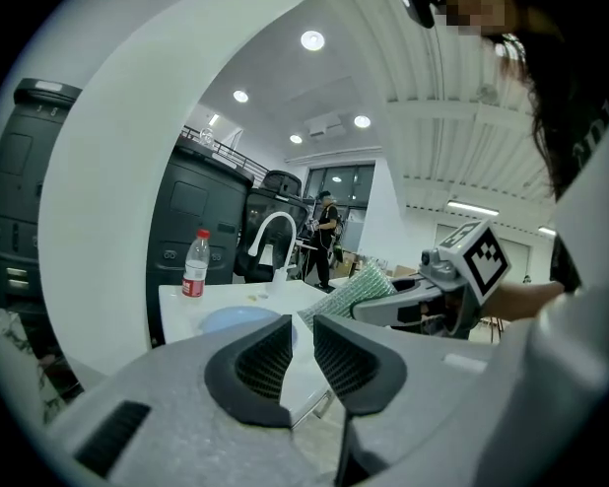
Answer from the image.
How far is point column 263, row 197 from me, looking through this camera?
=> Roughly 1020 millimeters from the viewpoint.
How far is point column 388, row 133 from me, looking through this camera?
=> Roughly 1700 millimeters from the viewpoint.
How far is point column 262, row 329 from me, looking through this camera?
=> Roughly 83 millimeters from the viewpoint.
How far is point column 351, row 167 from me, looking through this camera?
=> Roughly 6489 millimeters from the viewpoint.
